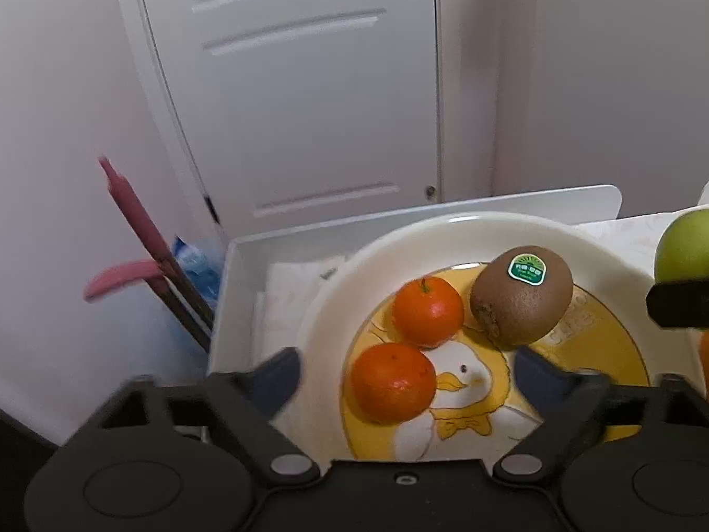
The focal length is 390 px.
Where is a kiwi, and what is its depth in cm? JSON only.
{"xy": [522, 299], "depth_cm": 18.1}
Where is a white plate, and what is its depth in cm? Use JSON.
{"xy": [611, 263], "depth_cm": 20.9}
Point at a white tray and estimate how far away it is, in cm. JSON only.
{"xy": [245, 268], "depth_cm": 22.3}
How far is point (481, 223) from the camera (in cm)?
23.3
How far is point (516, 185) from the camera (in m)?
1.136
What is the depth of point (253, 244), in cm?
22.6
